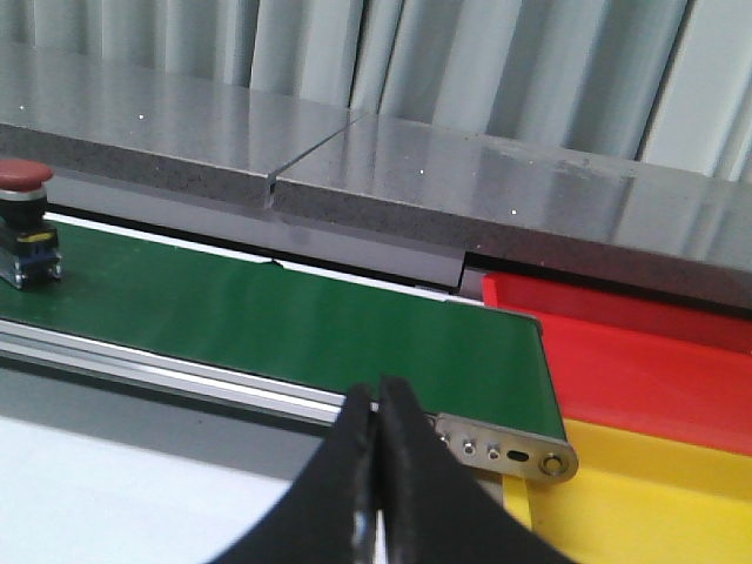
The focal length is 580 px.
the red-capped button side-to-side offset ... left: 22cm
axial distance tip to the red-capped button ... 26cm
